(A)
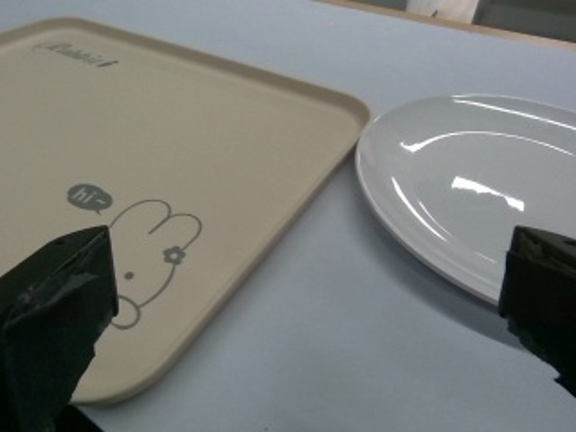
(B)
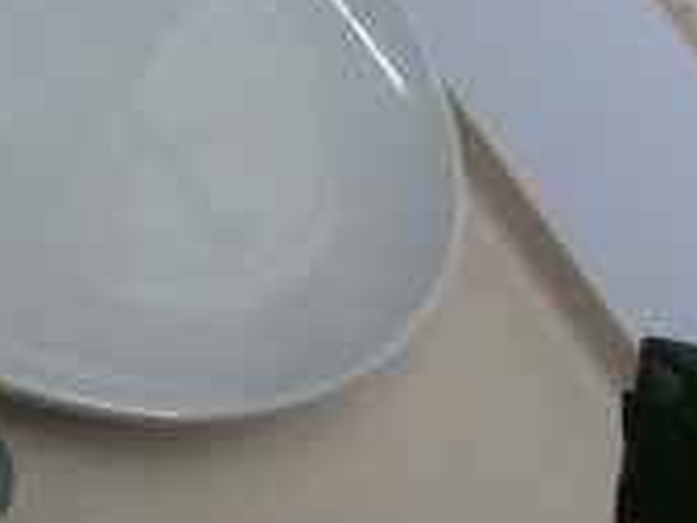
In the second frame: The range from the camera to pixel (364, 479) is 19 centimeters.
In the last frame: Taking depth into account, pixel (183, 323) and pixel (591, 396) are 13 centimeters apart.
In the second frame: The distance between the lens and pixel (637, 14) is 44 centimeters.
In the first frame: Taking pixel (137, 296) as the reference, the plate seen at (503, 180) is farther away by 7 centimeters.
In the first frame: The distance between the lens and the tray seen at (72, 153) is 26 centimeters.
